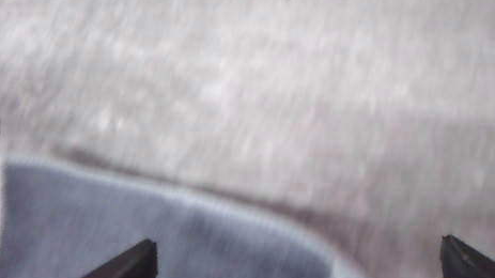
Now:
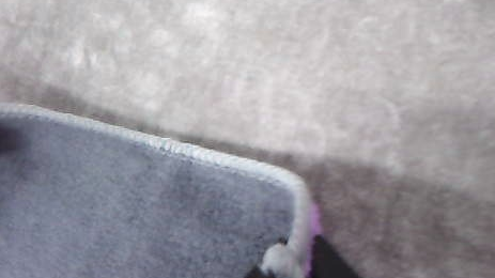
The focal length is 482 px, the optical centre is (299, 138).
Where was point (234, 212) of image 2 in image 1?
[241, 243]
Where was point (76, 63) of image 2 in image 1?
[102, 127]
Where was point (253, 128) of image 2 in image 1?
[257, 179]
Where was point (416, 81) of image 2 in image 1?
[376, 146]
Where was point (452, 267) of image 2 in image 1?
[402, 274]
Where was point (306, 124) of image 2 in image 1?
[297, 176]
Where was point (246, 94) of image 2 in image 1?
[251, 154]
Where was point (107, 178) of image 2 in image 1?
[131, 220]
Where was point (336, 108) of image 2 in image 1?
[320, 164]
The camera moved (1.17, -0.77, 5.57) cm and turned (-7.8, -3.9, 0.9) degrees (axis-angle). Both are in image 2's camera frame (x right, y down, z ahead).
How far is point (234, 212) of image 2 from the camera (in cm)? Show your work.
Match in image 1: (241, 243)
Lens distortion: small
Without the rotation = (241, 243) rotated by (7.8, 3.9, -0.9) degrees = (276, 176)
Shift in x = 276 - 234 = 42 px
Pixels from centre = 276 - 299 = -23 px
Depth = (focal length * move right - pixels from centre * move ahead) / shift = (482 * 1.17 - (-23) * 5.57) / 42 = (563.94 - (-128.11)) / 42 = 692.05 / 42 = 16.5 cm
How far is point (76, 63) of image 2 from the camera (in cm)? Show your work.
Match in image 1: (102, 127)
Lens distortion: small
Without the rotation = (102, 127) rotated by (7.8, 3.9, -0.9) degrees = (137, 65)
Shift in x = 137 - 76 = 61 px
Pixels from centre = 137 - 299 = -162 px
Depth = (focal length * move right - pixels from centre * move ahead) / shift = (482 * 1.17 - (-162) * 5.57) / 61 = (563.94 - (-902.34)) / 61 = 1466.28 / 61 = 24.0 cm
